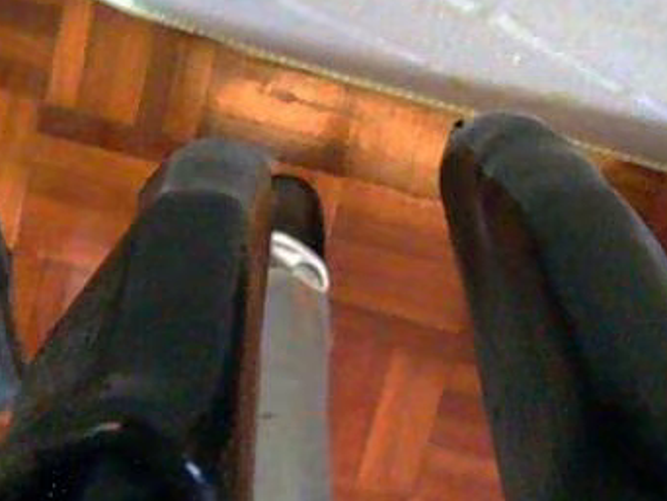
- The point at x=139, y=104 is how far from the camera? Give it in mm. Just the number.
= 647
- Find out if the point at x=625, y=112 is farther than 300 millimeters from the camera
Answer yes or no.
= Yes
- From the camera, how far is the point at x=61, y=188? Give it in mm. Just the number.
= 660
- Report the depth value at the point at x=106, y=164. Give it in mm. Just the number.
= 656
